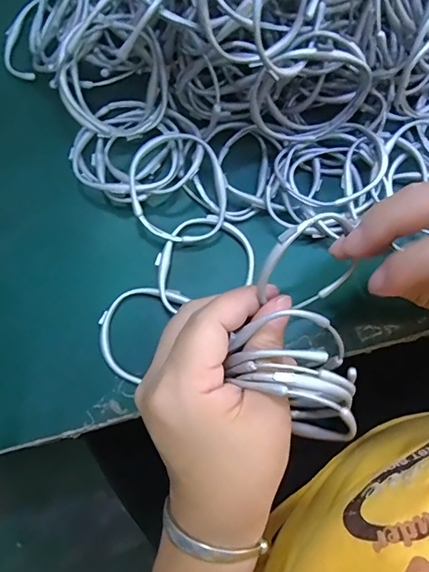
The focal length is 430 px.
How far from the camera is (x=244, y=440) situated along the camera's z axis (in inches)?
7.22

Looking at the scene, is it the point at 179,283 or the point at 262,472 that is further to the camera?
the point at 179,283

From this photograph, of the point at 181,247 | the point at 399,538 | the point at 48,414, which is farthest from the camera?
the point at 181,247

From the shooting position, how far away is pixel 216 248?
0.28 m

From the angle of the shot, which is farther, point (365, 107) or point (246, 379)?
point (365, 107)

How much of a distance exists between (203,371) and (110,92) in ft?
0.72

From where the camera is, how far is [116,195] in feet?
0.89

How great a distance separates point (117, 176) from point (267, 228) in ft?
0.34

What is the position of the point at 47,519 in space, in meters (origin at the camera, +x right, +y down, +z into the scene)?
(-0.344, 0.482, 0.892)

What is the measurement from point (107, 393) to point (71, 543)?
824mm

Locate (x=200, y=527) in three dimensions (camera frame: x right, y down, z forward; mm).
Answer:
(-6, 107, 191)

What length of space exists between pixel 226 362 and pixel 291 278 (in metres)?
0.09

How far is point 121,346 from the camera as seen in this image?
25.9 cm

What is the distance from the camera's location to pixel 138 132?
0.28 m

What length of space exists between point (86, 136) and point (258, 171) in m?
0.12

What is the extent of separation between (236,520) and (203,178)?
196mm

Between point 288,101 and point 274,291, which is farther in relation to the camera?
point 288,101

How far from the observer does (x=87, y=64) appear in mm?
277

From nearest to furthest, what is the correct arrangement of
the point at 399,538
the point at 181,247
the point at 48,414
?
the point at 399,538 < the point at 48,414 < the point at 181,247

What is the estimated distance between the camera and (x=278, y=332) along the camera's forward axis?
0.667 ft

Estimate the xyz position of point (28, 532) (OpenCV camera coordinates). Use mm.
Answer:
(-375, 499, 875)

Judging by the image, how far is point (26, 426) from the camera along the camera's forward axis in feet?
0.81

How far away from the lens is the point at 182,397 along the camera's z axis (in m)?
0.17
